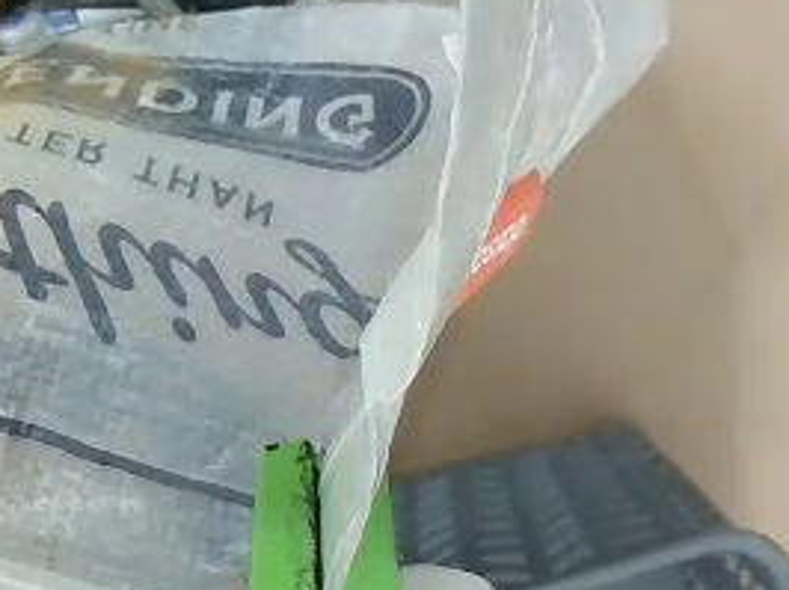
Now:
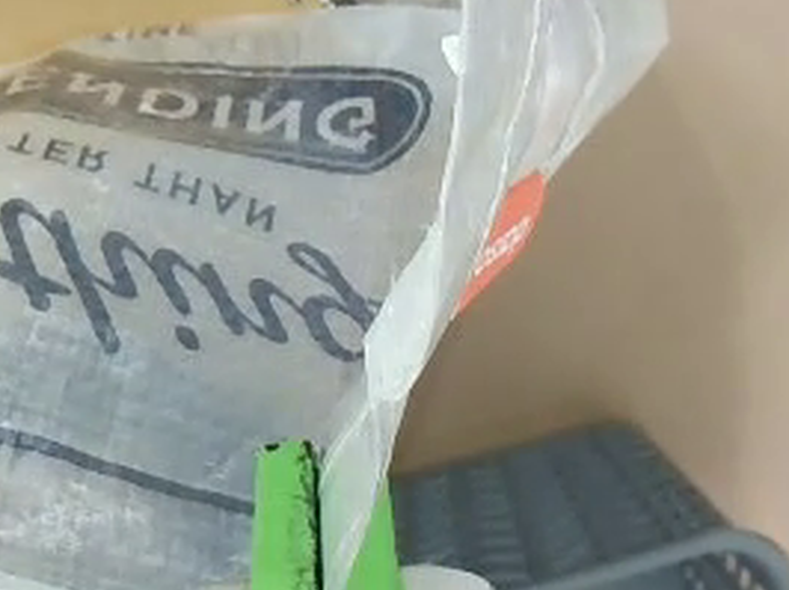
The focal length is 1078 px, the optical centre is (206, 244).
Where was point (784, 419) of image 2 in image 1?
[783, 419]
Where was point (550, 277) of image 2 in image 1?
[548, 276]
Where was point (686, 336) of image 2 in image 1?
[685, 336]
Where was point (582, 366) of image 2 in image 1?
[581, 366]
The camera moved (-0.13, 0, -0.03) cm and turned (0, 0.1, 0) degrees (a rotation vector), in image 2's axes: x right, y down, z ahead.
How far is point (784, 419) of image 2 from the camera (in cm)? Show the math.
Same point in image 1: (783, 419)
Lens distortion: too large to triangulate
Estimated depth ~ 35.5 cm
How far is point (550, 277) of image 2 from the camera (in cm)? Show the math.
Same point in image 1: (548, 276)
Lens distortion: too large to triangulate
Estimated depth ~ 36.2 cm
